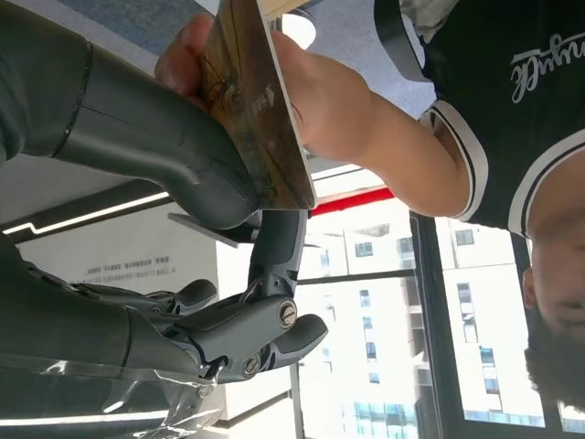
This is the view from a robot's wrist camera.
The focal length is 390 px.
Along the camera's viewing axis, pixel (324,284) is 4.02m out.
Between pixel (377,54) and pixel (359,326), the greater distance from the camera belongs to pixel (359,326).
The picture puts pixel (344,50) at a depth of 2.13m.
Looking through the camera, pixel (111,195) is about 3.80m away.
